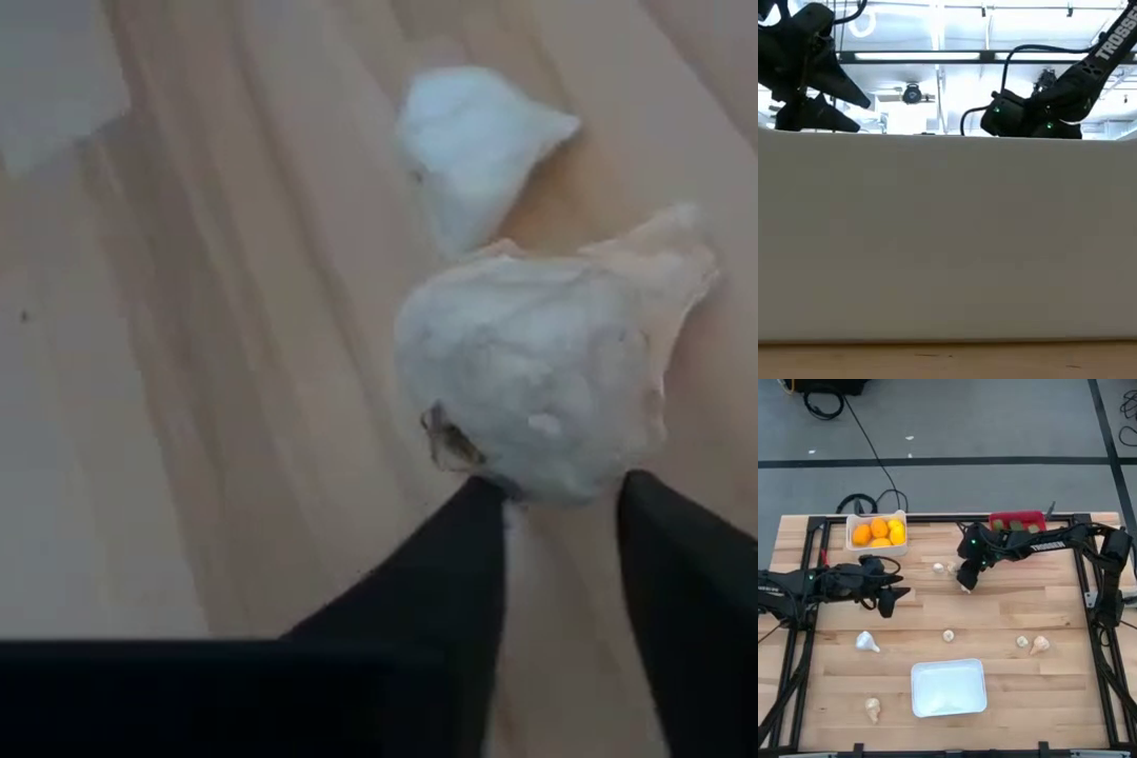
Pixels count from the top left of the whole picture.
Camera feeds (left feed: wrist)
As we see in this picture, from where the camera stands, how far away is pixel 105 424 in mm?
174

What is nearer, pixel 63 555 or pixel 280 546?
pixel 280 546

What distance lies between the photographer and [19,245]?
20.0 centimetres

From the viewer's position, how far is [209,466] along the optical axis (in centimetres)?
15.9

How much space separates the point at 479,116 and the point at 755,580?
9.5 cm

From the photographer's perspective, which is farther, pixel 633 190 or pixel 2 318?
pixel 2 318

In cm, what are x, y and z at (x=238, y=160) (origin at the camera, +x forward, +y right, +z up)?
(17.8, -3.3, 5.4)

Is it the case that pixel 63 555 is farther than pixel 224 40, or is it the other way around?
pixel 224 40

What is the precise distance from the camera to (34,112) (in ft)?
0.69

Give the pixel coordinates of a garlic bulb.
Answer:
[538,361]

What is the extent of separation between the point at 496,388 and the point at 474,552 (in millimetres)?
27

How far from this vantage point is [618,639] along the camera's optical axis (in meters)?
0.12

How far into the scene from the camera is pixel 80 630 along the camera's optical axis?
0.16 m

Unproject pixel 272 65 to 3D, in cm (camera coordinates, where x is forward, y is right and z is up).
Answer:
(18.1, -2.6, 7.9)

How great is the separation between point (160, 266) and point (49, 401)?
42 mm

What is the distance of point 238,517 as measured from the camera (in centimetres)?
15.4

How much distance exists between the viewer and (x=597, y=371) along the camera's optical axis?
0.09m

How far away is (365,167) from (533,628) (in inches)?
4.24
